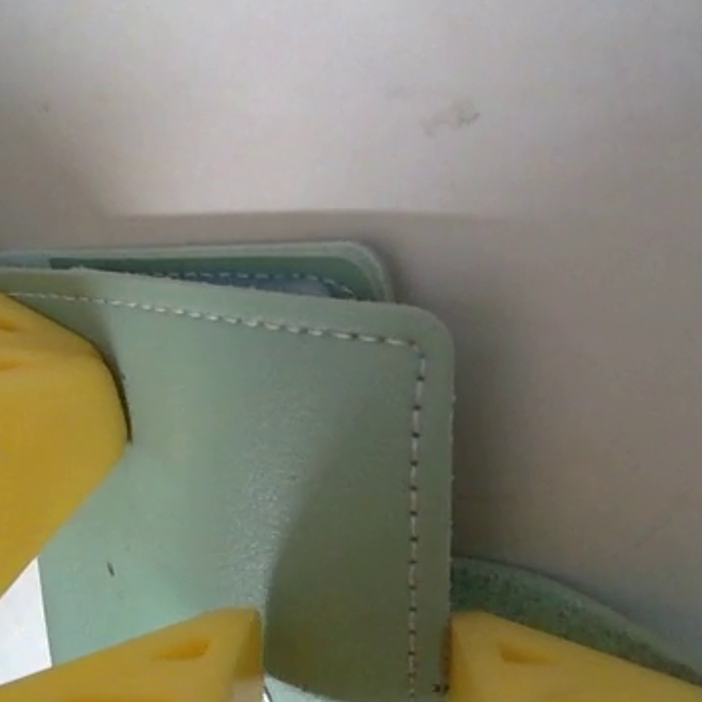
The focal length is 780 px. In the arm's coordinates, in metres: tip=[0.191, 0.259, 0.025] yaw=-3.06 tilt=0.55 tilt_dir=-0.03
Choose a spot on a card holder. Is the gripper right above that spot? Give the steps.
Card holder: pixel (306, 447)
Spot straight below the gripper: (352, 645)
Gap right in the image ≈ -0.008 m
Gap up in the image ≈ 0.025 m
Image right, in the arm's axes = (cos(yaw), sin(yaw)) = (cos(-3.06), sin(-3.06)) = (-0.997, -0.082)
Image up, in the arm's axes = (-sin(yaw), cos(yaw)) = (0.082, -0.997)
Move = gap right × image right + gap up × image up = -0.008 × (-0.997, -0.082) + 0.025 × (0.082, -0.997) = (0.010, -0.024) m
New position = tip + move = (0.191, 0.259) + (0.010, -0.024) = (0.201, 0.235) m
Length of the move = √(0.010² + (-0.024)²) = 0.026 m
Lined up (within 0.02 m)? 0.026 ≥ 0.02, so no
